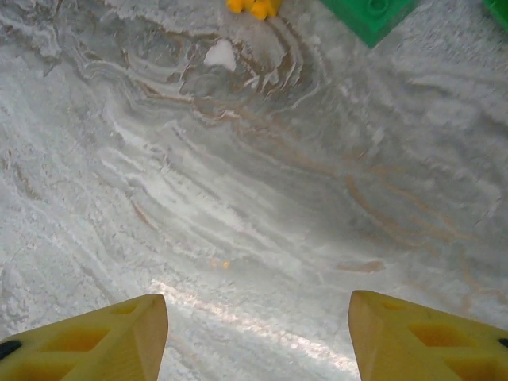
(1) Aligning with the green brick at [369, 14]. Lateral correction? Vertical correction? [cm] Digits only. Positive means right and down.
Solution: [+5.6, -8.6]
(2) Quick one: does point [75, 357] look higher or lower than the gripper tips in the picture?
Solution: lower
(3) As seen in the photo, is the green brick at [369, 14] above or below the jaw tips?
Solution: above
